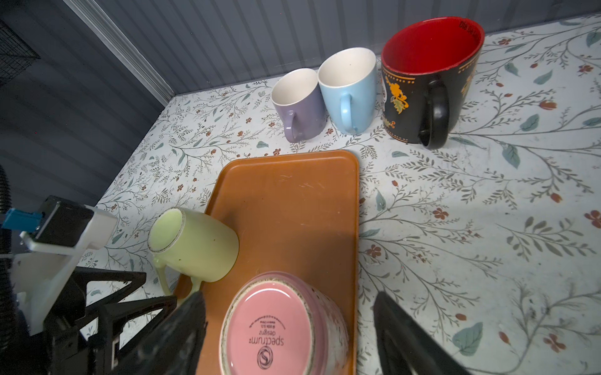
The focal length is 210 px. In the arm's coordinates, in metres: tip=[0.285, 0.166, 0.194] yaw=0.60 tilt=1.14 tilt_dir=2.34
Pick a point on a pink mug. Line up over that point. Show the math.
Pink mug: pixel (285, 333)
Spot straight below the gripper: (324, 320)
Gap right in the image: about -0.028 m
Gap up in the image: about -0.007 m
Image right, in the arm's axes = (cos(yaw), sin(yaw)) = (cos(0.60), sin(0.60)) = (0.825, 0.565)
Image up, in the arm's axes = (-sin(yaw), cos(yaw)) = (-0.565, 0.825)
Move = gap right * image right + gap up * image up = -0.028 * (0.825, 0.565) + (-0.007) * (-0.565, 0.825) = (-0.019, -0.022) m
Goal = tip + move = (0.285, 0.166) + (-0.019, -0.022) = (0.266, 0.144) m
Length of the move = sqrt((-0.019)^2 + (-0.022)^2) = 0.029 m
Lined up before moving (within 0.02 m)? 0.029 >= 0.02, so no
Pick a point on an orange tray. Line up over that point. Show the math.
Orange tray: pixel (286, 199)
Spot straight below the gripper: (324, 320)
Gap right in the image: about -0.066 m
Gap up in the image: about 0.170 m
Image right, in the arm's axes = (cos(yaw), sin(yaw)) = (cos(0.60), sin(0.60)) = (0.825, 0.565)
Image up, in the arm's axes = (-sin(yaw), cos(yaw)) = (-0.565, 0.825)
Move = gap right * image right + gap up * image up = -0.066 * (0.825, 0.565) + 0.170 * (-0.565, 0.825) = (-0.150, 0.103) m
Goal = tip + move = (0.285, 0.166) + (-0.150, 0.103) = (0.135, 0.269) m
Length of the move = sqrt((-0.150)^2 + 0.103^2) = 0.182 m
Lined up before moving (within 0.02 m)? 0.182 >= 0.02, so no
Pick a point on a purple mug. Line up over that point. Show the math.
Purple mug: pixel (303, 100)
Spot straight below the gripper: (324, 320)
Gap right in the image: about -0.005 m
Gap up in the image: about 0.277 m
Image right, in the arm's axes = (cos(yaw), sin(yaw)) = (cos(0.60), sin(0.60)) = (0.825, 0.565)
Image up, in the arm's axes = (-sin(yaw), cos(yaw)) = (-0.565, 0.825)
Move = gap right * image right + gap up * image up = -0.005 * (0.825, 0.565) + 0.277 * (-0.565, 0.825) = (-0.161, 0.226) m
Goal = tip + move = (0.285, 0.166) + (-0.161, 0.226) = (0.124, 0.392) m
Length of the move = sqrt((-0.161)^2 + 0.226^2) = 0.277 m
Lined up before moving (within 0.02 m)? 0.277 >= 0.02, so no
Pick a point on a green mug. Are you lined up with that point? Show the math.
Green mug: pixel (192, 244)
Spot straight below the gripper: (324, 320)
Gap right in the image: about -0.164 m
Gap up in the image: about 0.087 m
Image right, in the arm's axes = (cos(yaw), sin(yaw)) = (cos(0.60), sin(0.60)) = (0.825, 0.565)
Image up, in the arm's axes = (-sin(yaw), cos(yaw)) = (-0.565, 0.825)
Move = gap right * image right + gap up * image up = -0.164 * (0.825, 0.565) + 0.087 * (-0.565, 0.825) = (-0.184, -0.021) m
Goal = tip + move = (0.285, 0.166) + (-0.184, -0.021) = (0.101, 0.145) m
Length of the move = sqrt((-0.184)^2 + (-0.021)^2) = 0.185 m
Lined up (within 0.02 m)? 0.185 >= 0.02, so no
